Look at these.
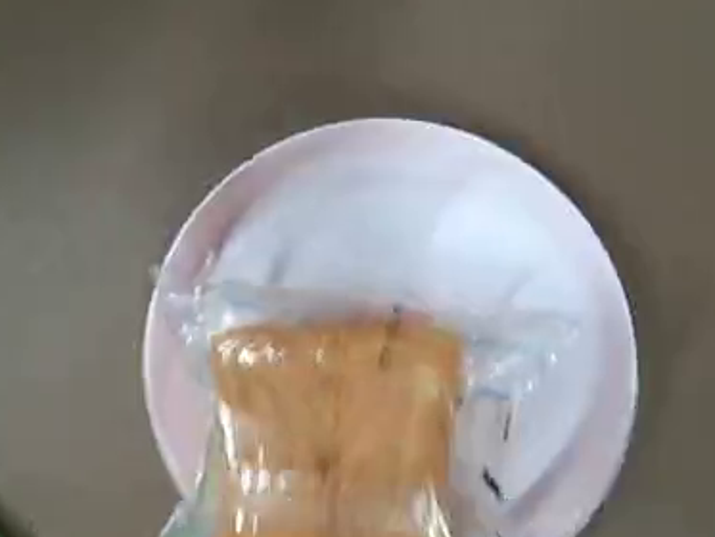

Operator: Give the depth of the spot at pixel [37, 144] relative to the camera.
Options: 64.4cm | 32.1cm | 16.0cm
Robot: 32.1cm
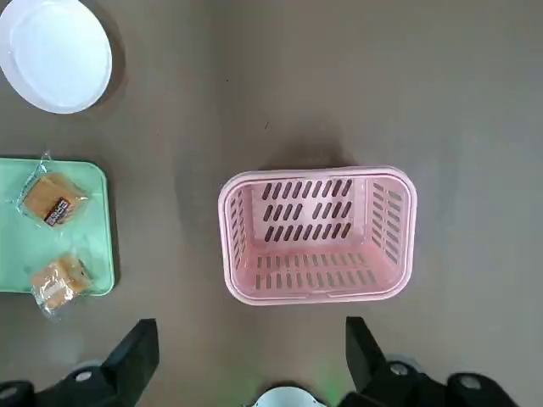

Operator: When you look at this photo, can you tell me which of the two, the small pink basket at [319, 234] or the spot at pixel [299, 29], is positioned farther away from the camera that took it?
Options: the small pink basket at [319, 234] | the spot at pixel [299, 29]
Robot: the small pink basket at [319, 234]
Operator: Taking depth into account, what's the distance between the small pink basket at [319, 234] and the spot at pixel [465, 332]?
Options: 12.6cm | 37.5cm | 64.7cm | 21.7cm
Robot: 37.5cm
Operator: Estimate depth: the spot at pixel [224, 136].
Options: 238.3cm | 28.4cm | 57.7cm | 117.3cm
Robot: 57.7cm
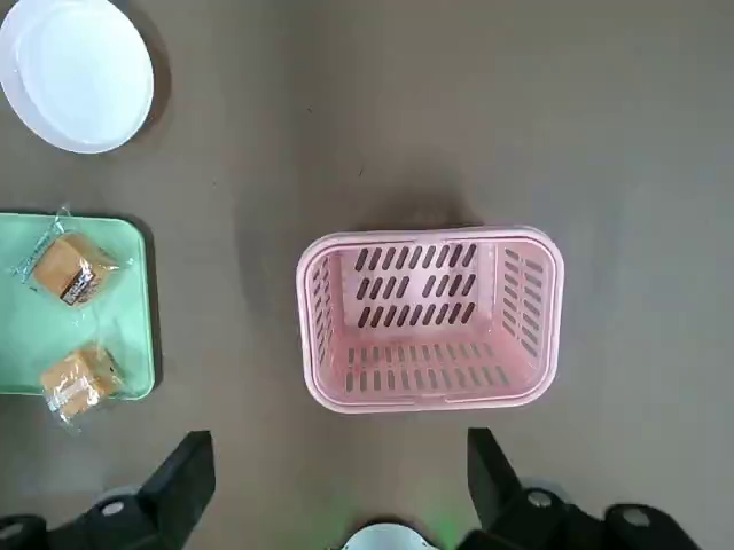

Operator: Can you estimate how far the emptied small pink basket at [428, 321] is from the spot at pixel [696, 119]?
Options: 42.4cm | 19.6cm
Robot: 42.4cm
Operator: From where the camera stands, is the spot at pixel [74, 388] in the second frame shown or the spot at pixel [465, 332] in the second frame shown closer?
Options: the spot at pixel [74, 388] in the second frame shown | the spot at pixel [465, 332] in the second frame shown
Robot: the spot at pixel [74, 388] in the second frame shown
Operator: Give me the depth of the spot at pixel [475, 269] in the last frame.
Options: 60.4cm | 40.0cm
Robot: 60.4cm
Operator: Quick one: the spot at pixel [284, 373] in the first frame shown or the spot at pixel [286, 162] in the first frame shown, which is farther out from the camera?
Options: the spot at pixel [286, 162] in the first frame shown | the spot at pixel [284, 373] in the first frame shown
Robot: the spot at pixel [286, 162] in the first frame shown
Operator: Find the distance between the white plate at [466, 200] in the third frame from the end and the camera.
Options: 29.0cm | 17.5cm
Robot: 29.0cm
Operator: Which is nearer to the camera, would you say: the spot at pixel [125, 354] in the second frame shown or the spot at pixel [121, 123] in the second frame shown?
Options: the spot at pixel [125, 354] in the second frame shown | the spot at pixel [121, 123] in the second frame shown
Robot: the spot at pixel [125, 354] in the second frame shown
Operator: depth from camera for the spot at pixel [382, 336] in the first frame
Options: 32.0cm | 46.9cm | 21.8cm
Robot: 21.8cm
